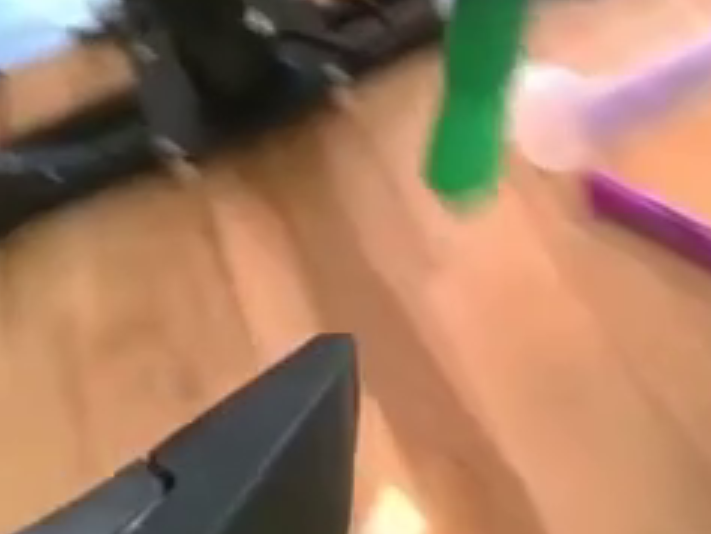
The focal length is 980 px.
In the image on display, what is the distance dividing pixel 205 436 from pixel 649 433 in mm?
358

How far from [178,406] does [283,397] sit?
41.8 centimetres

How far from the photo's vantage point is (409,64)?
24.08 inches

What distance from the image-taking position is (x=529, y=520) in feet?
1.31

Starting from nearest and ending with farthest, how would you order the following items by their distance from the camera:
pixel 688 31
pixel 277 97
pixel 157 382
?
pixel 157 382, pixel 688 31, pixel 277 97

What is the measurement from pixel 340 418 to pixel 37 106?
64.2cm

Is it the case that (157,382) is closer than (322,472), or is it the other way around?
(322,472)

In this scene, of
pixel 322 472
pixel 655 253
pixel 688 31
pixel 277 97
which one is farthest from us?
pixel 277 97

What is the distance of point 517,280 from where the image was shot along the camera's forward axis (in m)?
0.48

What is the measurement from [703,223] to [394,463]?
181mm

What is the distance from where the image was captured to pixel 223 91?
1.998 feet

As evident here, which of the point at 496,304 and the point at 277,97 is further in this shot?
the point at 277,97

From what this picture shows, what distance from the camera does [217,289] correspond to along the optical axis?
537 millimetres

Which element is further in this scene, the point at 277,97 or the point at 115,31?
the point at 115,31

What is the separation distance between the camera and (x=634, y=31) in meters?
0.57

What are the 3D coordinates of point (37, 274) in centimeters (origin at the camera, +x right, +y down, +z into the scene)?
(-18.1, 0.3, 58.8)

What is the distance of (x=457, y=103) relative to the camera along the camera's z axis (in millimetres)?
196

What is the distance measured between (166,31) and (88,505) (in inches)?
23.80

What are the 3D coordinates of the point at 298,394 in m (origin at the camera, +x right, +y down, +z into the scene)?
(-0.005, 0.011, 0.089)

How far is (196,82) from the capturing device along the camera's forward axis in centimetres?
61.2

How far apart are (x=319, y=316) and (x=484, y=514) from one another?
14.1 centimetres

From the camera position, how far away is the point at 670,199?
480mm

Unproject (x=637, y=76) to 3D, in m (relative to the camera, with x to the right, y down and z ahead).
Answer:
(0.145, -0.098, 0.484)
